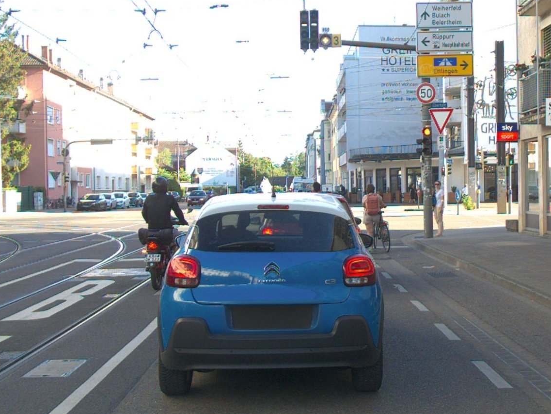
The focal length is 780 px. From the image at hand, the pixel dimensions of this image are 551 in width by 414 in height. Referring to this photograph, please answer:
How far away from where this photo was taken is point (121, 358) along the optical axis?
7433 millimetres

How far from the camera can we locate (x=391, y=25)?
73141 millimetres

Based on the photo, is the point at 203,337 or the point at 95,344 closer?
the point at 203,337

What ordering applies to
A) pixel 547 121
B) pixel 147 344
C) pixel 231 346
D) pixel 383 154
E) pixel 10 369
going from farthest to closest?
pixel 383 154
pixel 547 121
pixel 147 344
pixel 10 369
pixel 231 346

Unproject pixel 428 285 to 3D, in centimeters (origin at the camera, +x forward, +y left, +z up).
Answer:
(1290, -255, -124)

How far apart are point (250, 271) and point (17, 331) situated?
14.3ft

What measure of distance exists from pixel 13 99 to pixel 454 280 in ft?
206

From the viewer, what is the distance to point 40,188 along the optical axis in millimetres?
69676

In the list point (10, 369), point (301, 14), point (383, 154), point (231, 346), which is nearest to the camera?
point (231, 346)

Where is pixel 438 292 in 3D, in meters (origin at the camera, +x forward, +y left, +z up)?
(11.81, -2.49, -1.26)

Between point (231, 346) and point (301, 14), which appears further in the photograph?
point (301, 14)

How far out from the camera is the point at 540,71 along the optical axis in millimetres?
18647

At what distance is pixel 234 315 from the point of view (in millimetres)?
5542

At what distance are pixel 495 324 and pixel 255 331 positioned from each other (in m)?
4.29

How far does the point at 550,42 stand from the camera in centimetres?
2040

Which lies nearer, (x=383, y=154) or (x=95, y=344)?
(x=95, y=344)

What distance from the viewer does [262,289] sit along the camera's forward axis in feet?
18.4

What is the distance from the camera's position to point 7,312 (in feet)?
34.3

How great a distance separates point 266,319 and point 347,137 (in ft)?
226

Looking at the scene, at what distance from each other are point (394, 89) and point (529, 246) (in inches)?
2267

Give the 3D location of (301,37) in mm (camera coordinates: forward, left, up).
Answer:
(22816, -757, 4707)

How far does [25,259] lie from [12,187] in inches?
2090

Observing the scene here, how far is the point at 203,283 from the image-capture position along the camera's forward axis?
18.6 feet
